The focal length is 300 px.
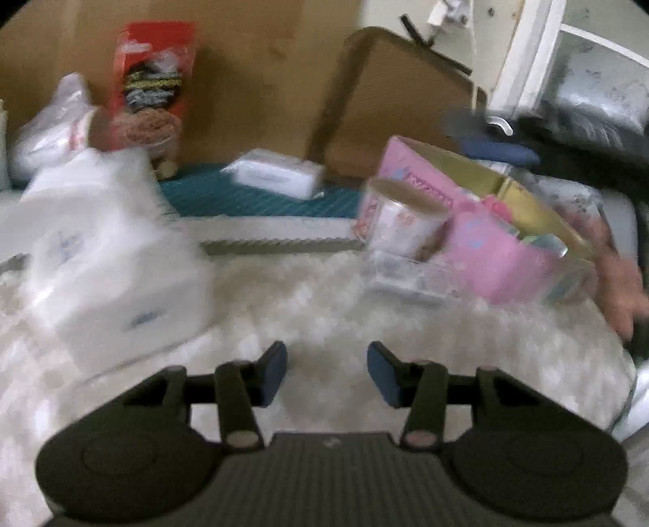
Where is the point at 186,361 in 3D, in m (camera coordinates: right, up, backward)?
(-0.075, -0.043, -0.137)

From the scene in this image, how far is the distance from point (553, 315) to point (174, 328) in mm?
357

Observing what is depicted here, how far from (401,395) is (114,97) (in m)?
0.346

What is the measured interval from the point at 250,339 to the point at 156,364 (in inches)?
2.14

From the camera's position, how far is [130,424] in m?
0.055

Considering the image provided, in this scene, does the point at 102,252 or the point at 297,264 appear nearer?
the point at 102,252

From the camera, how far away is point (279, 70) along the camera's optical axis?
350 millimetres

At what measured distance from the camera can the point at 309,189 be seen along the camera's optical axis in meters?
0.309

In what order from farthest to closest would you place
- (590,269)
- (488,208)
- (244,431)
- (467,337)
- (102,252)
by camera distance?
(488,208) → (590,269) → (467,337) → (102,252) → (244,431)

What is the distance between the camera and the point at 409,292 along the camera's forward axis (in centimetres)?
22.3

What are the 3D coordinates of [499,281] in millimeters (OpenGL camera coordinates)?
(146, -4, -236)

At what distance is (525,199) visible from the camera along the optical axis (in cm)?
48.0

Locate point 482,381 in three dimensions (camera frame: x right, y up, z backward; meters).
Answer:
(0.046, -0.032, -0.080)

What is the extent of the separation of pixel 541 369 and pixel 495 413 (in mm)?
195

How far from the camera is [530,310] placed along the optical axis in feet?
0.856

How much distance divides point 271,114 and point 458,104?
1.162ft

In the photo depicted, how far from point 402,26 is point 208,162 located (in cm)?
38.9

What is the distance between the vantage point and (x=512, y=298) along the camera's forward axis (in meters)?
0.255

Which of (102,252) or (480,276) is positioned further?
(480,276)

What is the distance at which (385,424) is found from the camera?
14.1cm

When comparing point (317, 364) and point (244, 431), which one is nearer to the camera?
point (244, 431)

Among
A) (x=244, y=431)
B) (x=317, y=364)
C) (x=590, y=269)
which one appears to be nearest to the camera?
(x=244, y=431)

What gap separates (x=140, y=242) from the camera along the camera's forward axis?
0.357 feet
